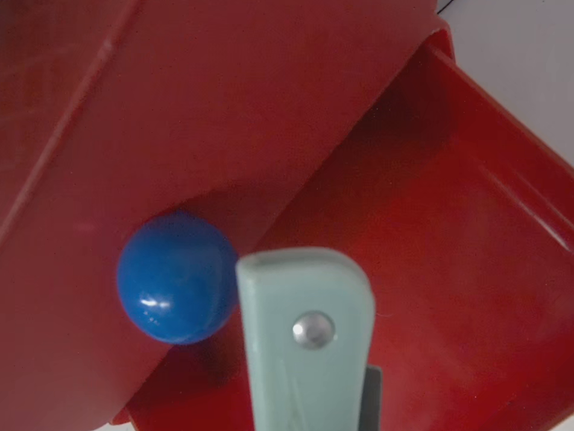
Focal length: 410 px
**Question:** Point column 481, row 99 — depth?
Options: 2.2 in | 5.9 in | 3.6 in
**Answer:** 5.9 in

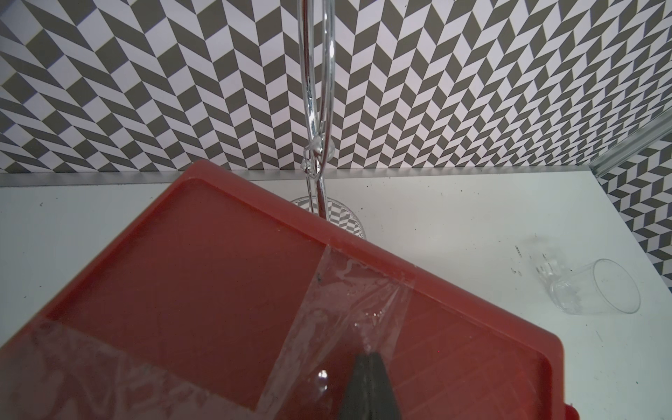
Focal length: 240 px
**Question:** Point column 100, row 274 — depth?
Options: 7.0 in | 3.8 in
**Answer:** 3.8 in

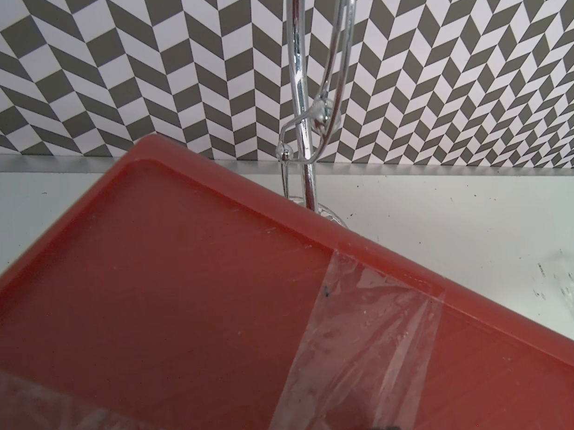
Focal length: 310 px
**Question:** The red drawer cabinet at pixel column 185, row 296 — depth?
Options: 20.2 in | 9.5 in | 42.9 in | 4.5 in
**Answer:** 4.5 in

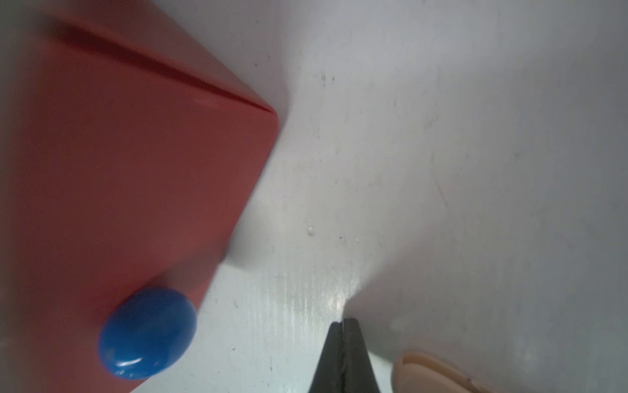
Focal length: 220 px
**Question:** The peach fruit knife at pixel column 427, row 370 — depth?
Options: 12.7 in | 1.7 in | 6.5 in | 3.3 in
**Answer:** 3.3 in

